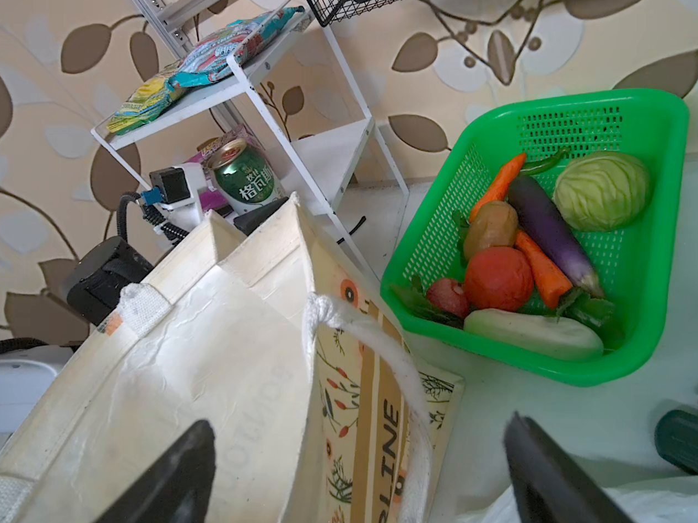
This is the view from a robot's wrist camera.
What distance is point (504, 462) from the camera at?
Approx. 0.082 m.
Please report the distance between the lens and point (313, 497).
Approx. 0.174 m.
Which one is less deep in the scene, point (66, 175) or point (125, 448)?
Point (125, 448).
